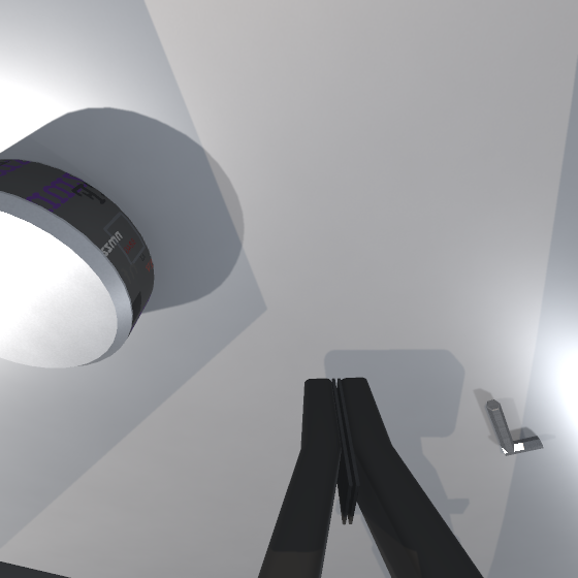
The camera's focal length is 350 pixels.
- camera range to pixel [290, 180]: 14 cm.
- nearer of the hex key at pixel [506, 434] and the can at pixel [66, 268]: The can.
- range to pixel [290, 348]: 19 cm.
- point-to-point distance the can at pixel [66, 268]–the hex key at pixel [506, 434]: 26 cm.
